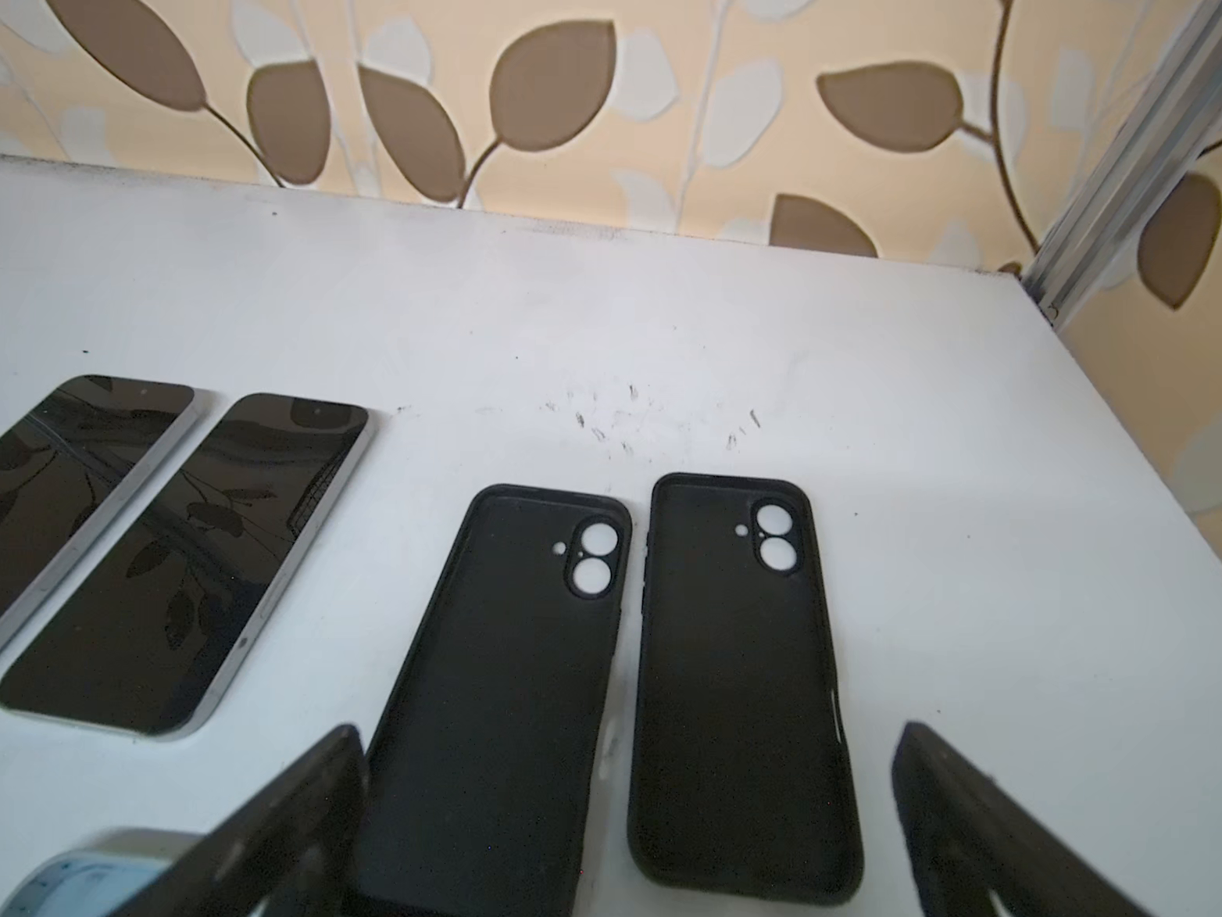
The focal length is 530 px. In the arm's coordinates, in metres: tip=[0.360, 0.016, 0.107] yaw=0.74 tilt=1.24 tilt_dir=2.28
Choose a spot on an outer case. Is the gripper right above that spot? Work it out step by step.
Outer case: pixel (742, 783)
Where the gripper would land: (595, 862)
Gap right in the image ≈ 0.048 m
Gap up in the image ≈ 0.020 m
Image right, in the arm's axes = (cos(yaw), sin(yaw)) = (cos(0.74), sin(0.74)) = (0.738, 0.674)
Image up, in the arm's axes = (-sin(yaw), cos(yaw)) = (-0.674, 0.738)
Move = gap right × image right + gap up × image up = 0.048 × (0.738, 0.674) + 0.020 × (-0.674, 0.738) = (0.022, 0.047) m
New position = tip + move = (0.360, 0.016) + (0.022, 0.047) = (0.382, 0.063) m
Length of the move = √(0.022² + 0.047²) = 0.052 m
Lined up (within 0.02 m)? 0.052 ≥ 0.02, so no
